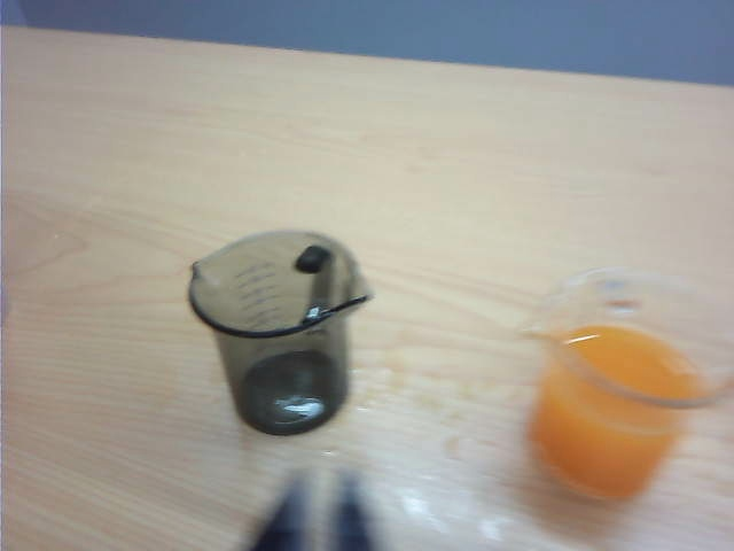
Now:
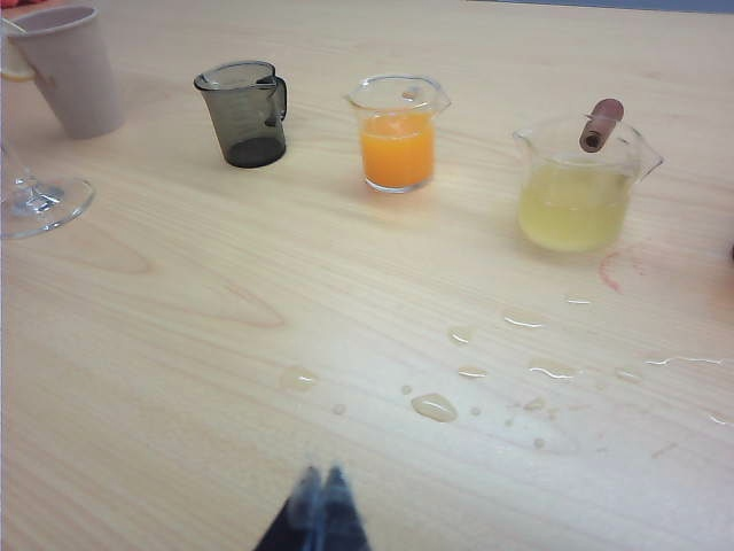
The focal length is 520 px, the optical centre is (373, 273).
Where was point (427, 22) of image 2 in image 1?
[438, 98]
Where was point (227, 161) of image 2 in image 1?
[250, 422]
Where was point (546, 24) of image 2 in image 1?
[599, 104]
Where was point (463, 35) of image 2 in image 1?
[502, 120]
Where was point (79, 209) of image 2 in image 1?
out of view
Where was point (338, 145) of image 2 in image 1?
[440, 357]
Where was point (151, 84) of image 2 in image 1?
[46, 217]
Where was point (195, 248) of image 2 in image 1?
out of view
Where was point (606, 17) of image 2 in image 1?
[665, 95]
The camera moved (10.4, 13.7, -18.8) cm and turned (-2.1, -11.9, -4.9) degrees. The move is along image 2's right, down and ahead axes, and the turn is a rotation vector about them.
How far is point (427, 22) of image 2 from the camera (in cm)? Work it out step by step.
Same point in image 1: (438, 98)
Lens distortion: small
Corrected for the turn = (438, 98) rotated by (2.1, 11.9, 4.9) degrees = (571, 78)
Shift in x = 571 − 427 = 144 px
Pixels from centre = 571 − 373 = 198 px
Depth = (focal length × move right − pixels from centre × move ahead) / shift = (520 × 10.4 − 198 × (-18.8)) / 144 = (5408 − (-3722.4)) / 144 = 9130.4 / 144 = 63.4 cm
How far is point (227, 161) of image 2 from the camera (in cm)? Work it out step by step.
Same point in image 1: (250, 422)
Lens distortion: small
Corrected for the turn = (250, 422) rotated by (2.1, 11.9, 4.9) degrees = (350, 392)
Shift in y = 392 − 161 = 231 px
Pixels from centre = 392 − 273 = 119 px
Depth = (focal length × move down − pixels from centre × move ahead) / shift = (520 × 13.7 − 119 × (-18.8)) / 231 = (7124 − (-2237.2)) / 231 = 9361.2 / 231 = 40.5 cm
